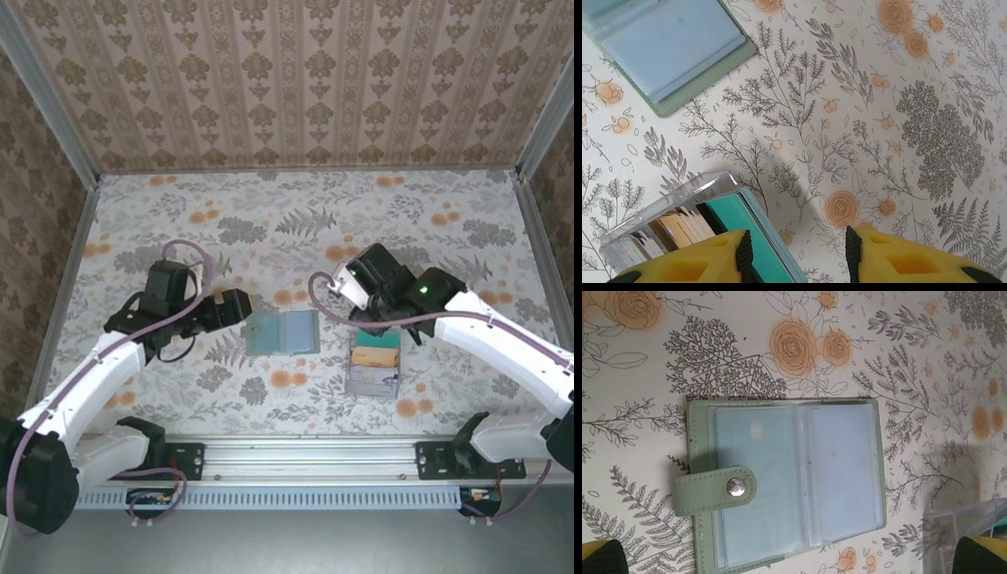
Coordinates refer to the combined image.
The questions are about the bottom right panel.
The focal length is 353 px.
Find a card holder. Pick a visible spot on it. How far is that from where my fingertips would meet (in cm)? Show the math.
Where the fingertips would meet: at (789, 555), depth ~ 9.4 cm
Card holder: at (789, 485), depth ~ 22.9 cm
Ahead = object depth - fingertip depth = 22.9 - 9.4 = 13.5 cm
Right of the fingertips ~ 0.2 cm
Down from the fingertips ~ 0.4 cm
Straight-line distance = sqrt(ahead**2 + right**2 + down**2) = sqrt(13.5**2 + 0.2**2 + 0.4**2) = 13.5 cm
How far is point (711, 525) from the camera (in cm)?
20.0
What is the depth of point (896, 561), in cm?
29.6
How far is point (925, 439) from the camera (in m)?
0.328
